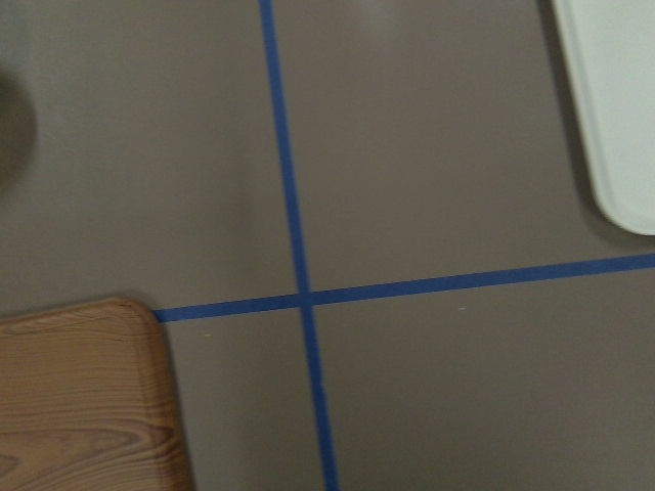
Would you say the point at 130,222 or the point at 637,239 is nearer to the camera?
the point at 637,239

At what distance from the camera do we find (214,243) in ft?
1.219

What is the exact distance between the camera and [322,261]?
0.360 m

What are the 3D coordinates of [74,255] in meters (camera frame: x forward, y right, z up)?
(0.384, -0.205, -0.006)

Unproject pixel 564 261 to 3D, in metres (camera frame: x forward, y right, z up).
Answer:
(0.339, 0.168, -0.009)

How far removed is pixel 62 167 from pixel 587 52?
41.9 cm

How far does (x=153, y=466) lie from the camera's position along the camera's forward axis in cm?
35.3

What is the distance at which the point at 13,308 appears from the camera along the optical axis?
0.384 meters

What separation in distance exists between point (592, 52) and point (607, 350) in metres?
0.215

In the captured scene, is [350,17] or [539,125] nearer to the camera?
[539,125]

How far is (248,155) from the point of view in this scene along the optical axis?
1.231 feet

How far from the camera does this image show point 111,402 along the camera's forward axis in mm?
359

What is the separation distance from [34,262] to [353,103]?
0.288m

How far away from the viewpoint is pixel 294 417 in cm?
35.2

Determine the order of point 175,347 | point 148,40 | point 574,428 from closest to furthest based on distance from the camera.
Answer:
point 574,428 < point 175,347 < point 148,40

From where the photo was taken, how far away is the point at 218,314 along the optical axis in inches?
14.40

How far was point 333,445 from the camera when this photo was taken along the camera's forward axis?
347 millimetres

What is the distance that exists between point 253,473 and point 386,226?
0.682 feet

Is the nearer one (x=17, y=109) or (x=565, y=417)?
(x=565, y=417)

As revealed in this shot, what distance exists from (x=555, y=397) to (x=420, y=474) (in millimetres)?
109

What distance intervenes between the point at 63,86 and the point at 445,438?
0.413 m

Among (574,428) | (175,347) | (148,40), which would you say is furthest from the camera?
(148,40)

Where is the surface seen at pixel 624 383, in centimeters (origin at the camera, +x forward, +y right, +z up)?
(32.8, 20.5, -9.3)
